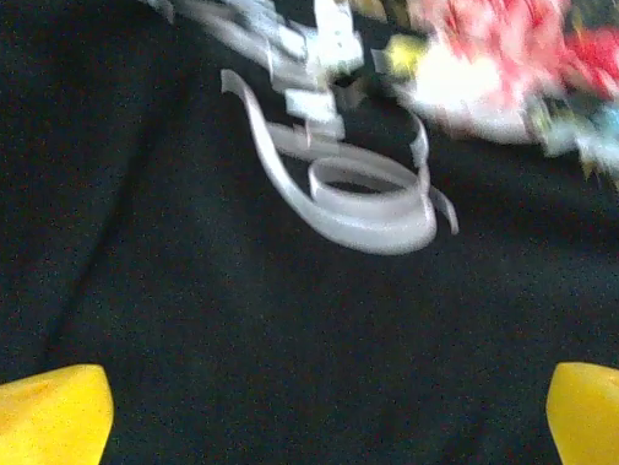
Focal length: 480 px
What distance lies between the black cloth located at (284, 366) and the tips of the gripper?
I estimate 7.0 cm.

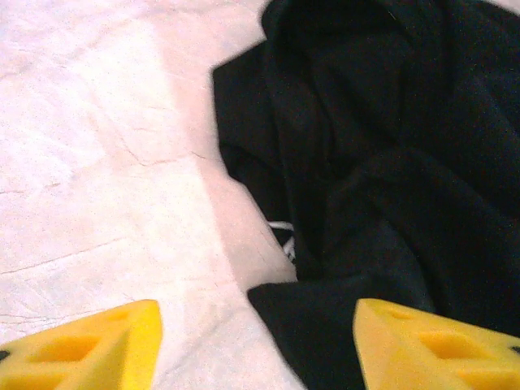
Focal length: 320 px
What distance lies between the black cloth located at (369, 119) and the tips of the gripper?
I estimate 14.6 cm.

